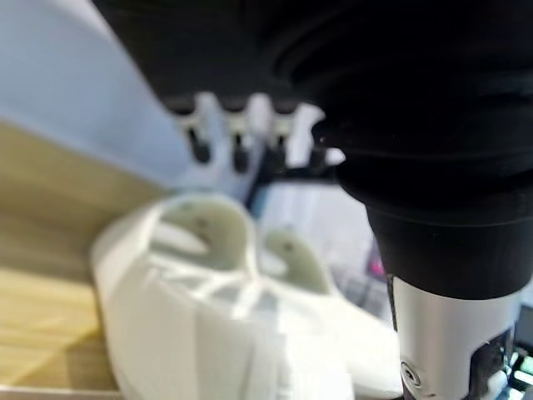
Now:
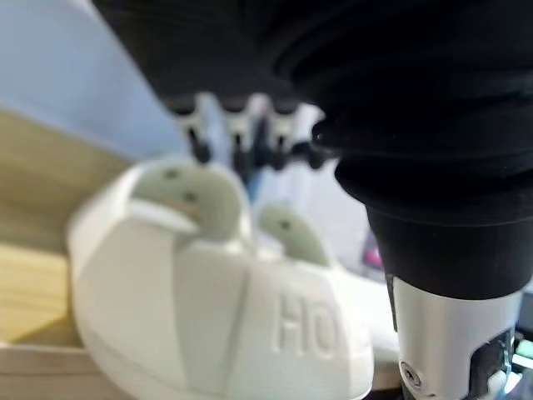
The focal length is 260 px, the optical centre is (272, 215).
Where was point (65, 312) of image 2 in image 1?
[96, 345]
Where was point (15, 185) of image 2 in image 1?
[42, 206]
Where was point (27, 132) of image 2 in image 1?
[53, 157]
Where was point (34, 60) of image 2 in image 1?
[59, 87]
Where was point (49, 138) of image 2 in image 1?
[73, 162]
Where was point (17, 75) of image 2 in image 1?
[44, 101]
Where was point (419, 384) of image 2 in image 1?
on the gripper
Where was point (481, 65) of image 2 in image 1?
on the gripper
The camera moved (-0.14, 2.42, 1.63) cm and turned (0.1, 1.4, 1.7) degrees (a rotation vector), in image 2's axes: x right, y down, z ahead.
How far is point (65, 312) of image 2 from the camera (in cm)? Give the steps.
In image 1: (96, 345)
Lens distortion: small
Corrected for the turn = (96, 345) rotated by (-0.1, -1.4, -1.7) degrees = (90, 353)
Disparity in y = 353 − 312 = 41 px
Pixels from centre = 353 − 215 = 138 px
Depth = (focal length × move down − pixels from centre × move ahead) / disparity = (260 × 2.42 − 138 × 1.63) / 41 = (629.2 − 224.94) / 41 = 404.26 / 41 = 9.9 cm
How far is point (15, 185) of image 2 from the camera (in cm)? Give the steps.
In image 1: (42, 206)
Lens distortion: small
Corrected for the turn = (42, 206) rotated by (-0.1, -1.4, -1.7) degrees = (30, 213)
Disparity in y = 213 − 185 = 28 px
Pixels from centre = 213 − 215 = -2 px
Depth = (focal length × move down − pixels from centre × move ahead) / disparity = (260 × 2.42 − (-2) × 1.63) / 28 = (629.2 − (-3.26)) / 28 = 632.46 / 28 = 22.6 cm
